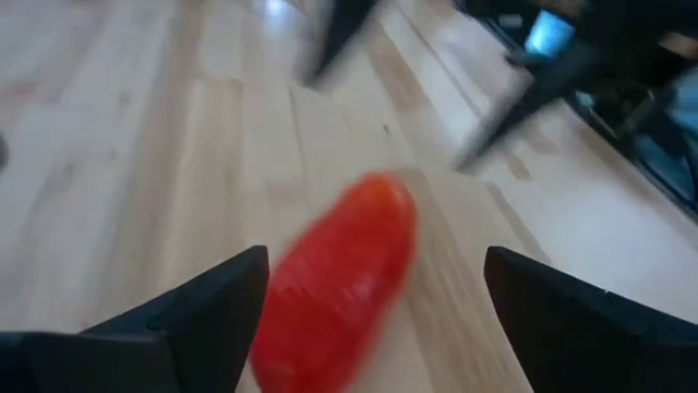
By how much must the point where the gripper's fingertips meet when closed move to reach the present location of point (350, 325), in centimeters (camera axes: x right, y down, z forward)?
(-1.0, 3.3, 3.8)

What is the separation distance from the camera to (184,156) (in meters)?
0.265

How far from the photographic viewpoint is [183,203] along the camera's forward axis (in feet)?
0.770

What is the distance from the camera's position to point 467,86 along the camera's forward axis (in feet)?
1.191

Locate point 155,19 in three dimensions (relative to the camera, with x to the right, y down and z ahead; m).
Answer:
(-0.237, -0.219, 0.423)

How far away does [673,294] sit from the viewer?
0.214 metres

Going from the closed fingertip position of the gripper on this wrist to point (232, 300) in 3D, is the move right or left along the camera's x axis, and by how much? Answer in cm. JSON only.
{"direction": "left", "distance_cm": 3.7}

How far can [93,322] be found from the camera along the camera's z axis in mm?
178

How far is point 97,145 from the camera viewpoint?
26.7cm

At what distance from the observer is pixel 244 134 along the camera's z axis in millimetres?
287

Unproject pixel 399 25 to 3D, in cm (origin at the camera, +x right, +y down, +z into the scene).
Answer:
(6.3, -22.7, 45.8)

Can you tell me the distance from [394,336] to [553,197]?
16.8cm

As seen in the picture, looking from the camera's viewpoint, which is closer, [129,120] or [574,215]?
[574,215]

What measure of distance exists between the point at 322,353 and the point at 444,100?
27.6 centimetres

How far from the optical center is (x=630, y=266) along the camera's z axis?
225 mm

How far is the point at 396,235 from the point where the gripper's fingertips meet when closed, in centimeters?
7.5

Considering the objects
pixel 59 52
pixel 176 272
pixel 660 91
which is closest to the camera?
pixel 176 272

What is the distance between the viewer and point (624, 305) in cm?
6.8

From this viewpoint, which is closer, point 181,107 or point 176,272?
point 176,272

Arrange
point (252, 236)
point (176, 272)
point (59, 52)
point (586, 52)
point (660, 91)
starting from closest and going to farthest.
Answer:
point (586, 52) → point (176, 272) → point (252, 236) → point (660, 91) → point (59, 52)

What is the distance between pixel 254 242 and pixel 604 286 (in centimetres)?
21.6

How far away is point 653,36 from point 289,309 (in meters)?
0.163

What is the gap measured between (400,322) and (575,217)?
156mm

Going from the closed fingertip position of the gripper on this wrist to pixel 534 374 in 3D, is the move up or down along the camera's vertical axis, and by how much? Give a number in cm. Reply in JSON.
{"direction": "down", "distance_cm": 2.3}

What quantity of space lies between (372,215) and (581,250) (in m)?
0.151

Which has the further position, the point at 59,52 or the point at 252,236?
the point at 59,52

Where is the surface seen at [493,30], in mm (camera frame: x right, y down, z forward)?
(190, -228, 469)
